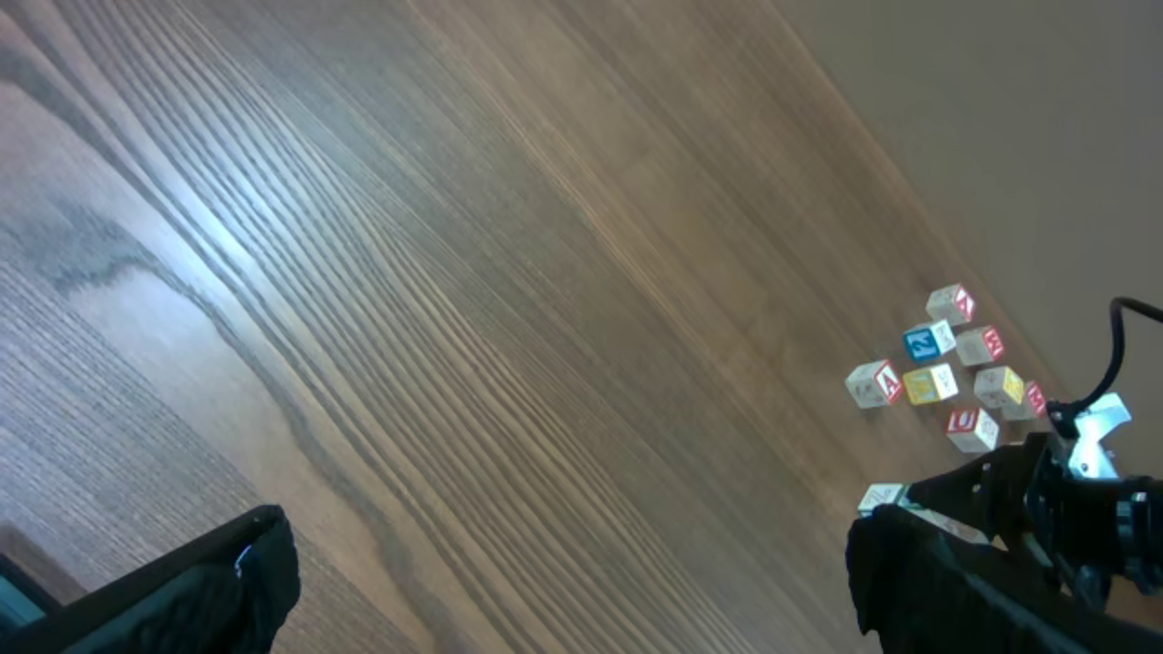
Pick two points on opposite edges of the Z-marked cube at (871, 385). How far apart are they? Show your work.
Actual span ≈ 4.0 cm
Endpoints: (851, 393), (897, 377)
Apparent span = √((897 − 851)² + (393 − 377)²) = 49 px
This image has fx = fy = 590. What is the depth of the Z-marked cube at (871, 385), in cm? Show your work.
Distance from the camera = focal length × actual span / apparent span = 590 × 4.0 / 49 = 48.2 cm
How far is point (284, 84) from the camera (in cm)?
35.8
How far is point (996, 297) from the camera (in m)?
0.676
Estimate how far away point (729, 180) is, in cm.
51.8
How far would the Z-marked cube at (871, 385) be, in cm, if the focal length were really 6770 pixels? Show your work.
Distance from the camera = focal length × actual span / apparent span = 6770 × 4.0 / 49 = 552.7 cm
